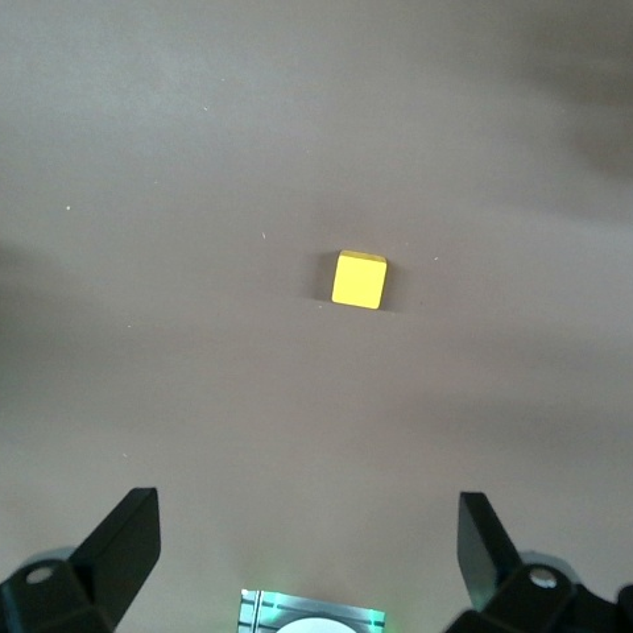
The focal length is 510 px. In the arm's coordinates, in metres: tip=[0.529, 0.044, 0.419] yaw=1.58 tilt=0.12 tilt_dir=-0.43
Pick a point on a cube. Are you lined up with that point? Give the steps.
Cube: at (359, 278)
Going straight down, the gripper lands at: (351, 295)
Offset right in the image ≈ 0.008 m
Offset up in the image ≈ 0.018 m
Image right, in the arm's axes = (cos(yaw), sin(yaw)) = (cos(1.58), sin(1.58)) = (-0.009, 1.000)
Image up, in the arm's axes = (-sin(yaw), cos(yaw)) = (-1.000, -0.009)
Move = offset right * image right + offset up * image up = 0.008 * (-0.009, 1.000) + 0.018 * (-1.000, -0.009) = (-0.018, 0.008) m
Goal = tip + move = (0.529, 0.044) + (-0.018, 0.008) = (0.511, 0.052) m
Distance to move = sqrt((-0.018)^2 + 0.008^2) = 0.01970 m
Lined up (within 0.02 m)? 0.01970 < 0.02, so yes
